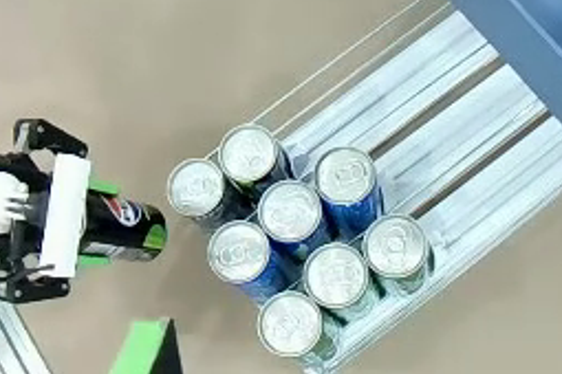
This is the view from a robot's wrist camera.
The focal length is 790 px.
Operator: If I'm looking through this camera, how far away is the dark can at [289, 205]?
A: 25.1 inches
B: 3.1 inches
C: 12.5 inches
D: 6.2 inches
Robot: A
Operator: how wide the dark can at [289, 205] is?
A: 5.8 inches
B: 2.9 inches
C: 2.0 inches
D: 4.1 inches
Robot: C
